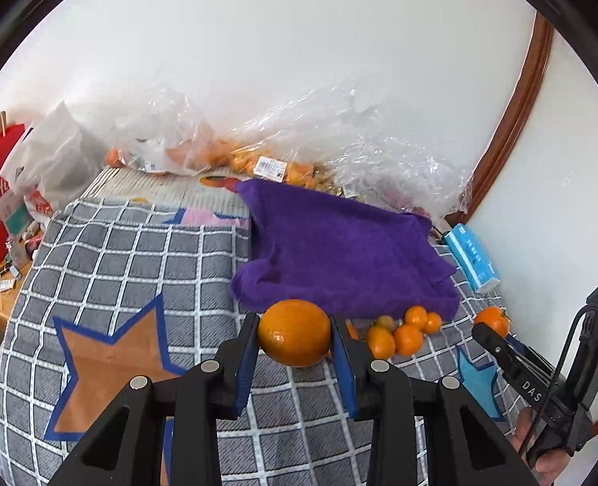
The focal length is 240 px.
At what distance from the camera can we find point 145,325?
17.9 centimetres

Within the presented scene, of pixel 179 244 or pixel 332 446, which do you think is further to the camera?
pixel 179 244

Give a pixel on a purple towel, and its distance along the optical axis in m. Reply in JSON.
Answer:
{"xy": [337, 249], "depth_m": 0.351}

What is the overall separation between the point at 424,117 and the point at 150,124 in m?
0.579

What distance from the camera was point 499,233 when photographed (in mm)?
551

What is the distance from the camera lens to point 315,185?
45.2 centimetres

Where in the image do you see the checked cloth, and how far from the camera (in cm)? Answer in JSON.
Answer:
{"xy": [121, 261], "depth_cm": 21.8}

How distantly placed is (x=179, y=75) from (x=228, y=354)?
50.3 centimetres

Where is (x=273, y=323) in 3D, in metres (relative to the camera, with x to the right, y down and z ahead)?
(-0.011, 0.034, 0.098)

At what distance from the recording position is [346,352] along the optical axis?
0.265ft

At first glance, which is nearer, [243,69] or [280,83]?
[243,69]

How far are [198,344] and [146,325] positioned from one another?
2.11 inches

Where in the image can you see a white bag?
[58, 159]

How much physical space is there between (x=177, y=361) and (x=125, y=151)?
33.3cm

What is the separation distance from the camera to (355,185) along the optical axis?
17.67 inches

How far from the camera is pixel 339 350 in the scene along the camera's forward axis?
91mm

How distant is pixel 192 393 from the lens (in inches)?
2.22

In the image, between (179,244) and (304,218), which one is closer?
(179,244)

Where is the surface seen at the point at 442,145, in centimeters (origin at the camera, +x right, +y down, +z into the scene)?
(39.3, -27.4, 54.4)

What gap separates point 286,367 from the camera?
20.0cm
